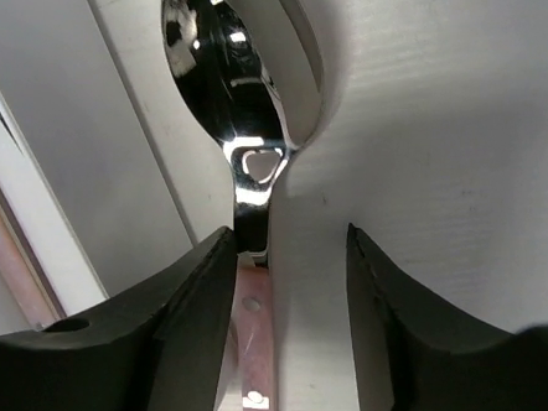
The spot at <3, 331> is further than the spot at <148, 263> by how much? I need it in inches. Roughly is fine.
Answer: About 2 inches.
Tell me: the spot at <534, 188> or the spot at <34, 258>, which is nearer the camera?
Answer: the spot at <534, 188>
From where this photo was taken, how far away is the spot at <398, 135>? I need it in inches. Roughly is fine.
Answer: 5 inches or so.
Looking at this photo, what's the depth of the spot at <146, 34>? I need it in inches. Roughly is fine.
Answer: About 5 inches from the camera.
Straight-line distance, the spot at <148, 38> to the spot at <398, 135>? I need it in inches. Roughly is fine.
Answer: About 3 inches, straight-line.
